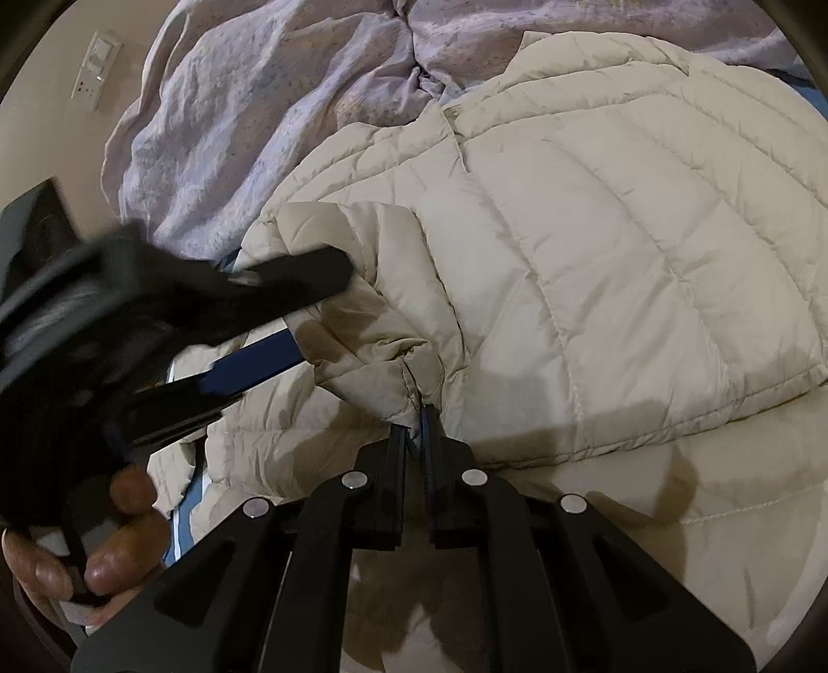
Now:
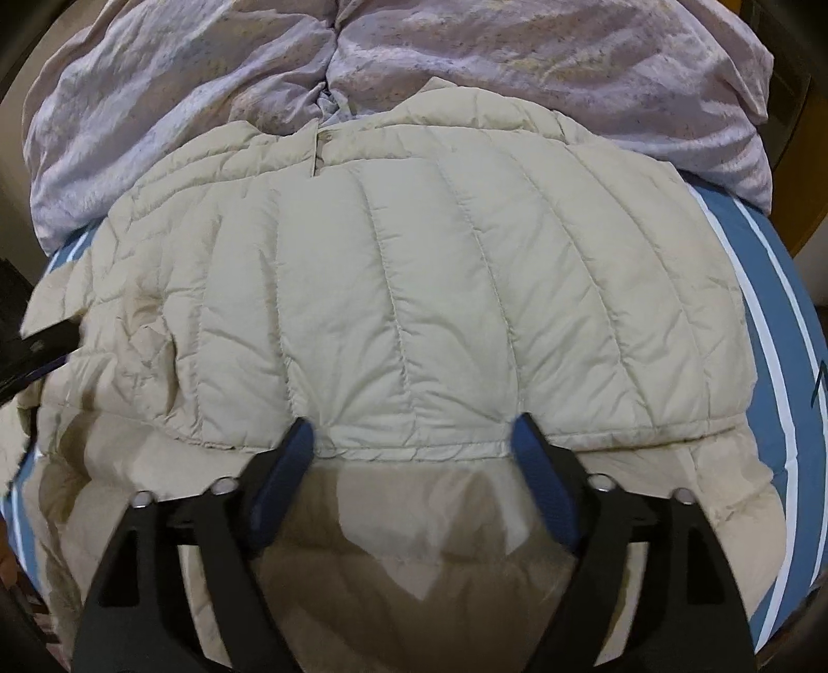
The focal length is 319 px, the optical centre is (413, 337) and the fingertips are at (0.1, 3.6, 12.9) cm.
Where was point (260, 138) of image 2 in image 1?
[382, 133]
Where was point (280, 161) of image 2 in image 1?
[417, 147]
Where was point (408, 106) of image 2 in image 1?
[519, 64]
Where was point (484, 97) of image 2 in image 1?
[583, 38]
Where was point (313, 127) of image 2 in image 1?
[435, 107]
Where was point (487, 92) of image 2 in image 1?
[582, 33]
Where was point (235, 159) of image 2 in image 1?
[367, 157]
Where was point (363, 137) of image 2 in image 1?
[491, 104]
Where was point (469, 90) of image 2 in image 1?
[565, 35]
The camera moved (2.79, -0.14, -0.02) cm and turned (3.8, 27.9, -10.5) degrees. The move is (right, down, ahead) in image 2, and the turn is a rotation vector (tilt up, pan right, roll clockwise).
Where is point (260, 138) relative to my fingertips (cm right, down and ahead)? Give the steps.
Match in image 1: (382, 133)
Lens distortion: too large to triangulate
Estimated depth: about 21.3 cm
Right of the camera: about -13.3 cm
Down from the camera: about -17.2 cm
From the fingertips = (right, down, depth) - fingertips = (-13.3, -17.2, 21.3) - (0.1, 3.6, 12.9) = (-13.4, -20.8, 8.4) cm
Between the fingers? no
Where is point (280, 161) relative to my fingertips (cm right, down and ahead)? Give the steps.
Match in image 1: (417, 147)
Lens distortion: too large to triangulate
Estimated depth: about 19.6 cm
Right of the camera: about -9.9 cm
Down from the camera: about -13.0 cm
From the fingertips = (right, down, depth) - fingertips = (-9.9, -13.0, 19.6) - (0.1, 3.6, 12.9) = (-10.0, -16.6, 6.7) cm
Between the fingers? no
